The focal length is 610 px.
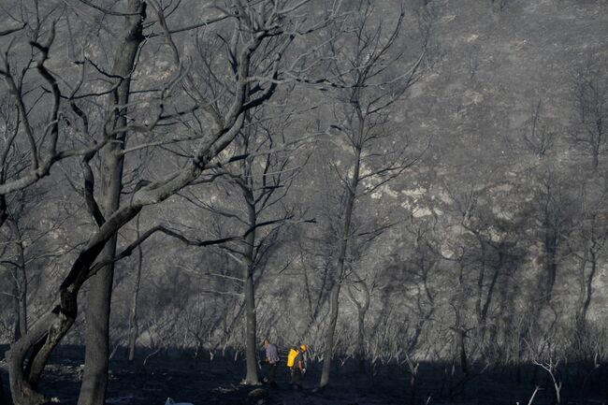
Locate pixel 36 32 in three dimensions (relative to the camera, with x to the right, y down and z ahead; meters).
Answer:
(-2.59, -1.65, 5.90)

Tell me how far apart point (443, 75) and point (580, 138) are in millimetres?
11284

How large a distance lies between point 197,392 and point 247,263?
345 centimetres

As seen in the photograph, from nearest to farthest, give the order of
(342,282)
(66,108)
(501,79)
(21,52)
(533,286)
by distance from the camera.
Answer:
(342,282)
(533,286)
(66,108)
(501,79)
(21,52)

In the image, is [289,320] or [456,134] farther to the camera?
[456,134]

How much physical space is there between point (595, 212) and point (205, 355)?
17666 millimetres

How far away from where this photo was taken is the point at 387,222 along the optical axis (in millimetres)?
31203

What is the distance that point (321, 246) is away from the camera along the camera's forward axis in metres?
30.5

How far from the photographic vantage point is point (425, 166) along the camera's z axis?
34.0 metres

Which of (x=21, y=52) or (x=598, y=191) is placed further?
(x=21, y=52)

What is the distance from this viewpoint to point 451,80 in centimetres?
4028

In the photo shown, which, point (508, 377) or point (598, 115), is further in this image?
point (598, 115)

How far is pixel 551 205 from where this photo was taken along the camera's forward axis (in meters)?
29.2

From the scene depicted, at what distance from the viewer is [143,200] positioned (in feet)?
18.6

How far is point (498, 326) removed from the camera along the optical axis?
85.0 ft

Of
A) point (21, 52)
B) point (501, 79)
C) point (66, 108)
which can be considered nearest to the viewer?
point (66, 108)

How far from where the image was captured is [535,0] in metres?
46.9

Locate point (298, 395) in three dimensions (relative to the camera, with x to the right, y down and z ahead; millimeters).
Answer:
(-133, 4997, 15797)

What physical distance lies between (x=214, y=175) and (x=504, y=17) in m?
45.0

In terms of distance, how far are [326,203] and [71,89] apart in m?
25.8

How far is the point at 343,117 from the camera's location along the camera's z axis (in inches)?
1528

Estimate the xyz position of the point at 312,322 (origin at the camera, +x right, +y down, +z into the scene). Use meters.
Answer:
(0.39, 5.28, 26.88)

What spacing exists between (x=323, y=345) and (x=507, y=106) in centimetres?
2030
